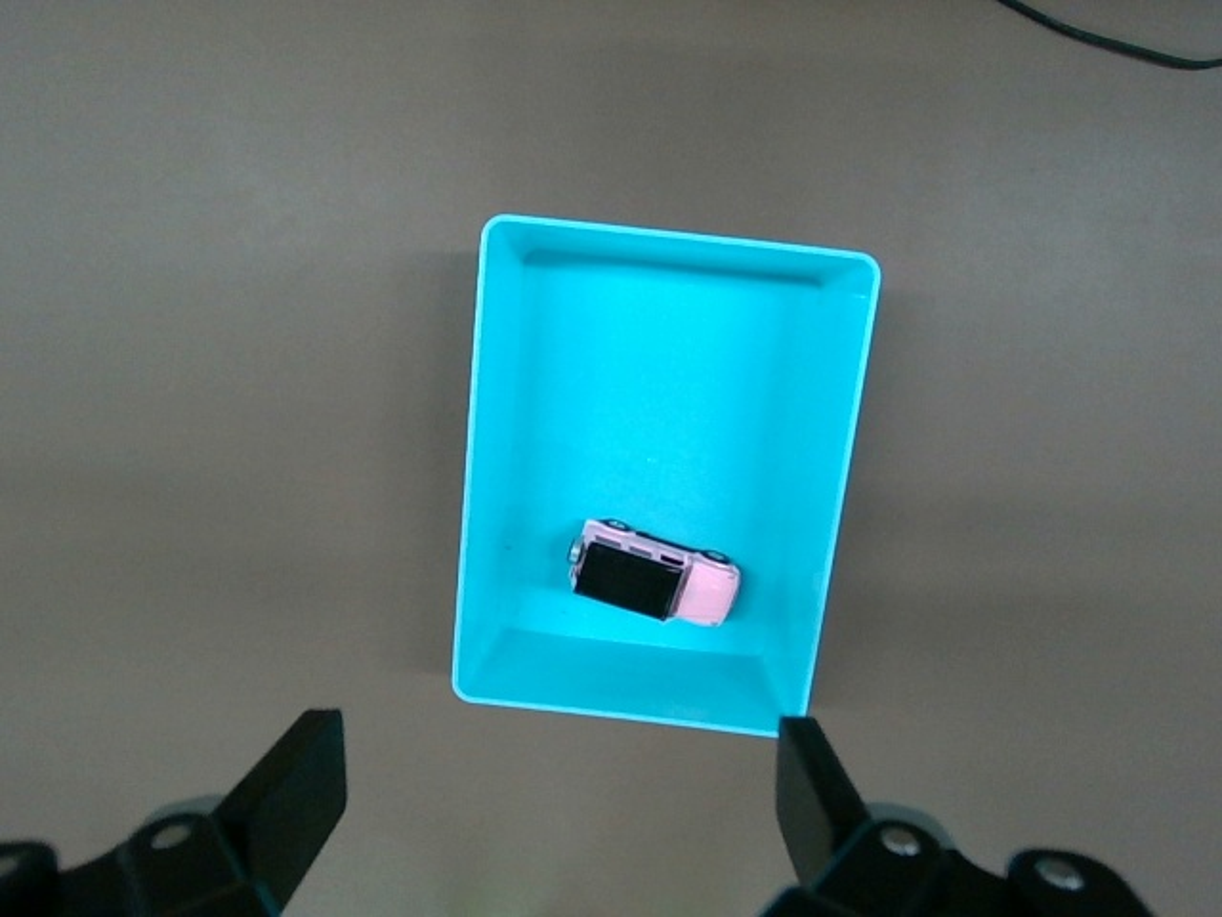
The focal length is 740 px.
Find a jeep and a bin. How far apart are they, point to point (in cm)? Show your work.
Jeep: pixel (659, 574), depth ≈ 52.2 cm
Bin: pixel (501, 478), depth ≈ 54.2 cm
Gap across the image ≈ 13.3 cm
Depth gap = 54.2 - 52.2 = 2.0 cm
Straight-line distance = sqrt(gap across the image^2 + depth gap^2) = sqrt(13.3^2 + 2.0^2) = 13.4 cm
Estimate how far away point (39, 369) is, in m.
0.565
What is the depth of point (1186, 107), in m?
0.500
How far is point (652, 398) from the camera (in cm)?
55.3
